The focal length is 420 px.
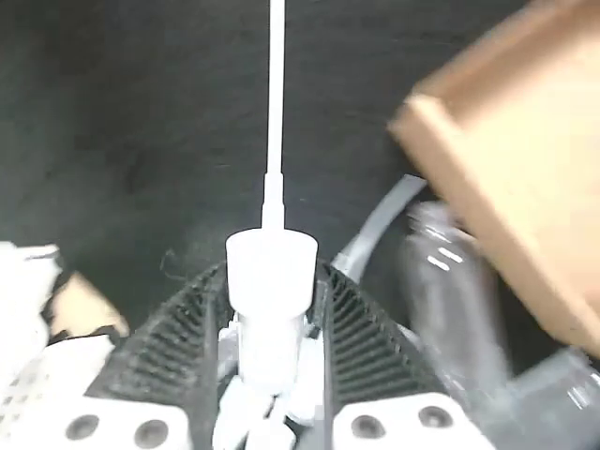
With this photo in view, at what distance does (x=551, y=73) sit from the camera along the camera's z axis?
239mm

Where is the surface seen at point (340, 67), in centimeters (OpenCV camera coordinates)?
(2.7, -8.8, 24.6)

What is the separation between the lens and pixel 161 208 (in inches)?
9.87

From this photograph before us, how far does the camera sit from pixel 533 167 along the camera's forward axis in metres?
0.240

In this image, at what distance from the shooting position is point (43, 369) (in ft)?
0.770

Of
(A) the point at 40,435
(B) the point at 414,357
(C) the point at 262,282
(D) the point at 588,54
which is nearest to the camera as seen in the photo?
(A) the point at 40,435

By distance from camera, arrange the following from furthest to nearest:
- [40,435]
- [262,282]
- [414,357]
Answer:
[262,282] → [414,357] → [40,435]

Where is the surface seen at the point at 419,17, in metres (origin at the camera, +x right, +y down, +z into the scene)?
(0.072, -0.116, 0.244)

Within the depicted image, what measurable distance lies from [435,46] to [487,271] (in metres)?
0.130

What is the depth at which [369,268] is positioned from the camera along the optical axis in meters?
0.241

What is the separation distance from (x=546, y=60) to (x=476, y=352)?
166mm

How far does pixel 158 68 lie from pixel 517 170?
215 mm

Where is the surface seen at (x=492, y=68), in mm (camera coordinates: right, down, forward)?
(111, -84, 238)

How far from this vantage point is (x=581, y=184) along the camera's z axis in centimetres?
23.8

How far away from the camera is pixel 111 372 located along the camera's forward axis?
8.7cm

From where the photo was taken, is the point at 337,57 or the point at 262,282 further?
the point at 337,57

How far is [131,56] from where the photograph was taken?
254 millimetres

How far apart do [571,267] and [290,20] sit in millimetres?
212

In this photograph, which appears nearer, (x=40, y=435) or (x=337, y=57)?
(x=40, y=435)

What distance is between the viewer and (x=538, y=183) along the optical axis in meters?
0.239

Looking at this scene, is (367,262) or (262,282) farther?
(367,262)

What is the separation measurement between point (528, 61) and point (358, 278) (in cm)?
15.4

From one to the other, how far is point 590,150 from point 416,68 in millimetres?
106
